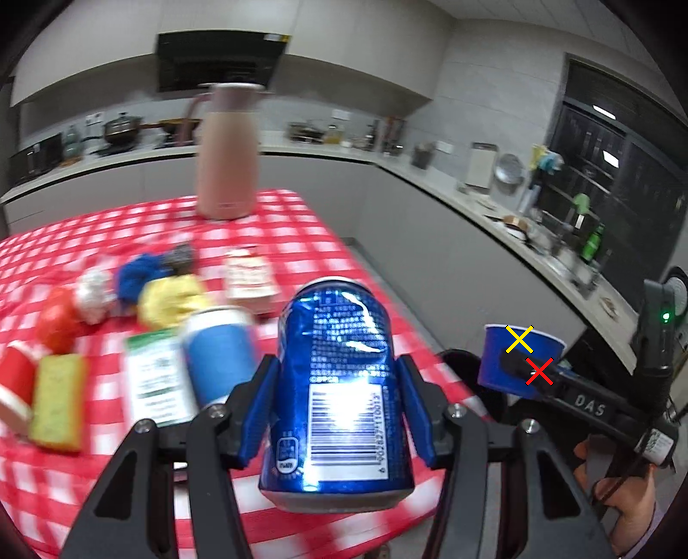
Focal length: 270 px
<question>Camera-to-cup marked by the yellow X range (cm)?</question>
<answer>16.9</answer>
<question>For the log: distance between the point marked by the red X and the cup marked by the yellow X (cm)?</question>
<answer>4.8</answer>
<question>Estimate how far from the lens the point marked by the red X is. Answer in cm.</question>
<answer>12.6</answer>
